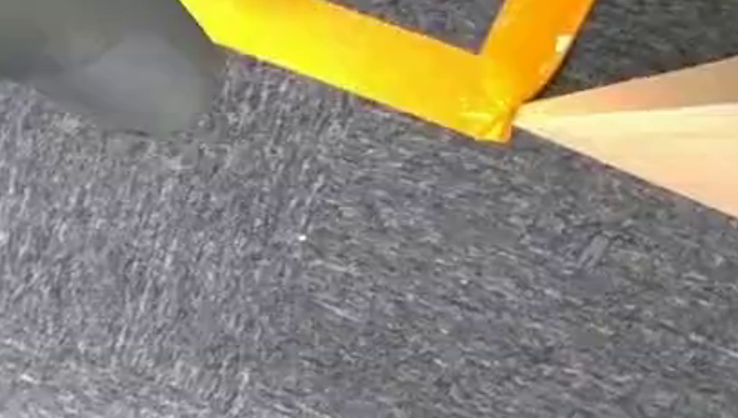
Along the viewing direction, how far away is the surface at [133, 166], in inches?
Depth: 26.6 inches.

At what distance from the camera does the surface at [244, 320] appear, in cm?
Its depth is about 69.3 centimeters.

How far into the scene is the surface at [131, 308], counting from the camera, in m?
0.692 meters, roughly.

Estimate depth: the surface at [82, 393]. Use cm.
I'd estimate 70.3 centimeters.

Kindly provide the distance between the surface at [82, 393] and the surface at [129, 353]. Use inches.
Roughly 2.6 inches.

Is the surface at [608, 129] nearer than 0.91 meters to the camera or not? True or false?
True.

